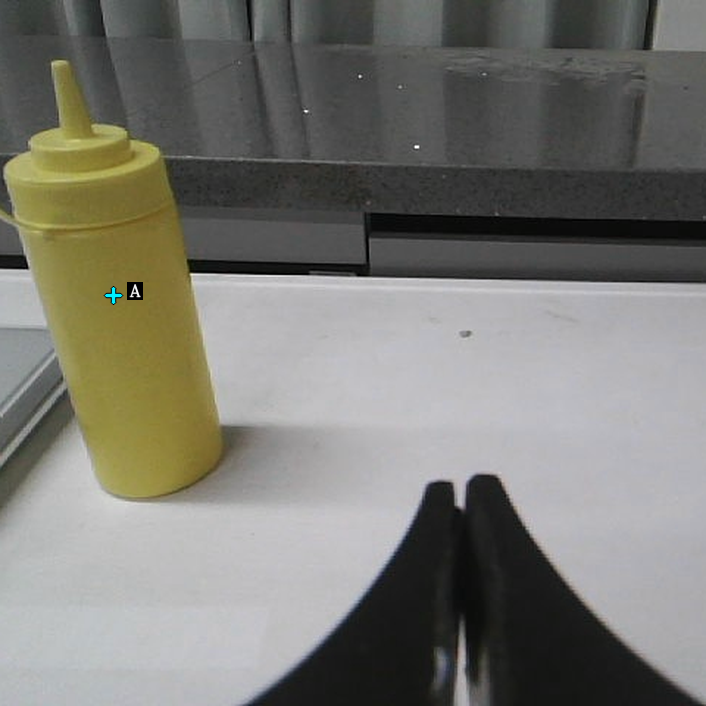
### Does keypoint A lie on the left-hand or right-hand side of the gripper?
left

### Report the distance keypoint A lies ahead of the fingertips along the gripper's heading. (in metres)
0.192 metres

